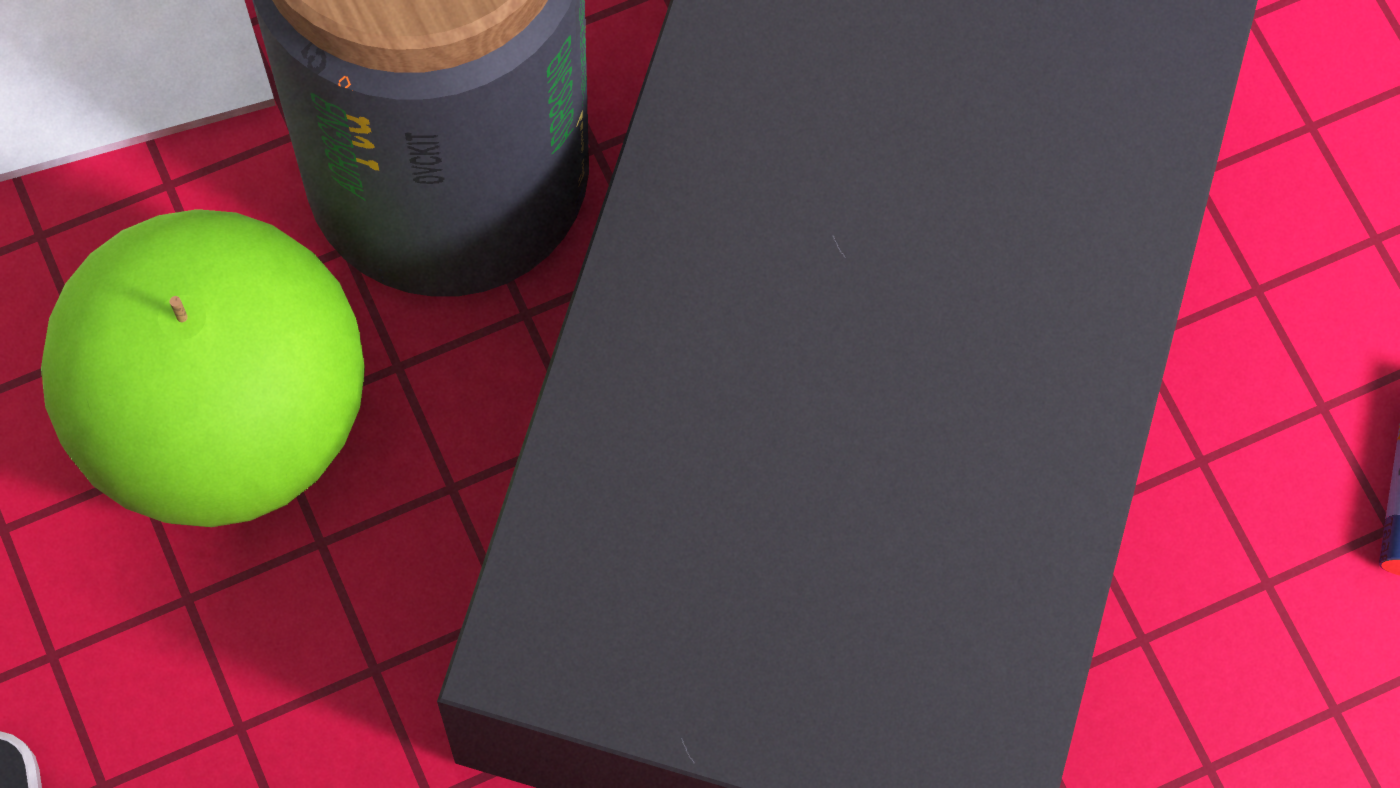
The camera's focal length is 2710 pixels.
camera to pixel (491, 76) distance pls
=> Roughly 57.8cm.
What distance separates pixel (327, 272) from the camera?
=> Roughly 64.5cm.
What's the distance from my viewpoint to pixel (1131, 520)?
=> Roughly 67.9cm.
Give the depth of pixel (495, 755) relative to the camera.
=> Roughly 62.8cm.
